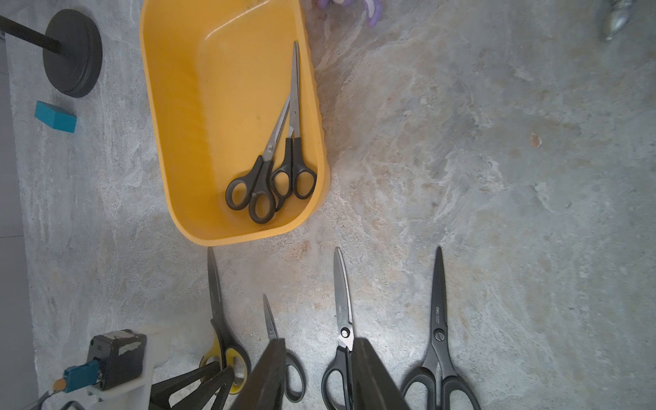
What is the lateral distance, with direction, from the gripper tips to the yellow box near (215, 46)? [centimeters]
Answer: left: 13
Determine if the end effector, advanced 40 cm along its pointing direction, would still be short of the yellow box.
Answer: no
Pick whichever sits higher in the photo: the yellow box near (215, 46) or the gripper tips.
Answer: the yellow box near (215, 46)
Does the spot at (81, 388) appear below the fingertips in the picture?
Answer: yes
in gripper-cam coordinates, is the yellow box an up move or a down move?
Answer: up
